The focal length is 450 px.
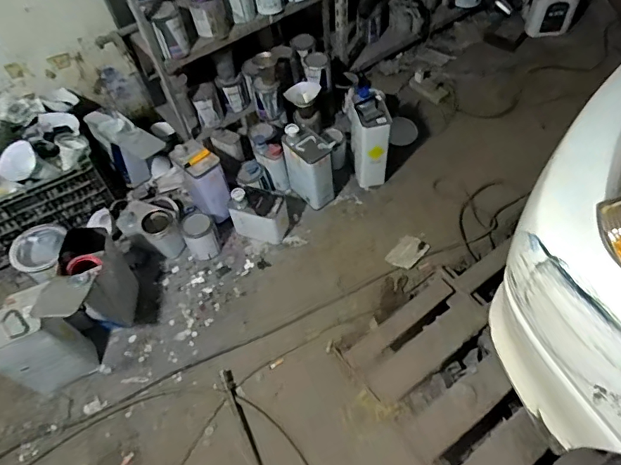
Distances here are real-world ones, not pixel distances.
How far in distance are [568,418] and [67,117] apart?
1764mm

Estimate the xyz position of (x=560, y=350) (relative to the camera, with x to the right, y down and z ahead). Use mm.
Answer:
(420, 198, 732)

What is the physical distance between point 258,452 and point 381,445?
1.088ft

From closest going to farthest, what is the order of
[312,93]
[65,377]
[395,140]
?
[65,377] < [312,93] < [395,140]

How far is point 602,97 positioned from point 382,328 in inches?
34.52

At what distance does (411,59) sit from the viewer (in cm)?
233.7

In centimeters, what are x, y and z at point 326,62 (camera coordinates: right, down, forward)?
(6.7, -68.6, 182.9)

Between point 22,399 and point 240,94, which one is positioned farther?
point 240,94

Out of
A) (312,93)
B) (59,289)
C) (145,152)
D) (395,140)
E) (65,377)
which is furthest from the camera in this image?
(395,140)

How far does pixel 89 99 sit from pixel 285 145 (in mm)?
853

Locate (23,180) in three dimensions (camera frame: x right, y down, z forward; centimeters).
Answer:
(-91.5, -16.8, 151.9)

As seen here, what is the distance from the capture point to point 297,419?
1278mm

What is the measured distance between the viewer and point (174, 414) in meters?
1.321

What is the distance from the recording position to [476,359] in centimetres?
135.0

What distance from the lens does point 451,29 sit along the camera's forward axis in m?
2.312

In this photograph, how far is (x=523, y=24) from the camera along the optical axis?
2.379 m

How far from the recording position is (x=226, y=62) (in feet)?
5.964

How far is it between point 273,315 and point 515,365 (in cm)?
77.9

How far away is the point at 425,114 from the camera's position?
2.025m

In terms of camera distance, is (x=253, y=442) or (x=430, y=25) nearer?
(x=253, y=442)

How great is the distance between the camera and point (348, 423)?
4.144 ft

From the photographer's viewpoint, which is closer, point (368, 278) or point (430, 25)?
point (368, 278)

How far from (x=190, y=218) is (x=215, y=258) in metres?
0.173
